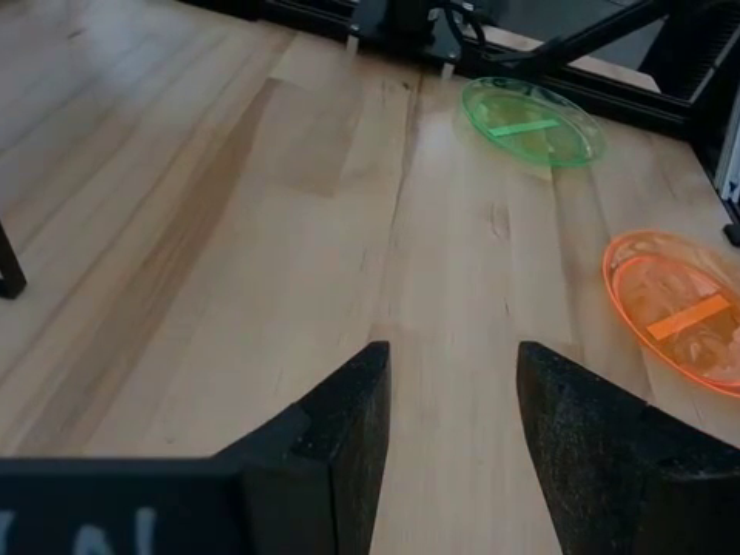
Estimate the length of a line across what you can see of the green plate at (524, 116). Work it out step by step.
Physical size ≈ 16.1 cm
Opposite edges: (464, 88), (601, 157)
Apparent size = √((601 − 464)² + (157 − 88)²) = 153 px
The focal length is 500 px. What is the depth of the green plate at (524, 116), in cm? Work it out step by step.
Distance = focal length × physical size / apparent size = 500 × 16.1 / 153 = 52.6 cm
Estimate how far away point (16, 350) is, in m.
0.238
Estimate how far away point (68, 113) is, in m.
0.360
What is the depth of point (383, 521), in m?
0.228
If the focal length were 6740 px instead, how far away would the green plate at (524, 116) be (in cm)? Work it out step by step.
Distance = focal length × physical size / apparent size = 6740 × 16.1 / 153 = 709.2 cm
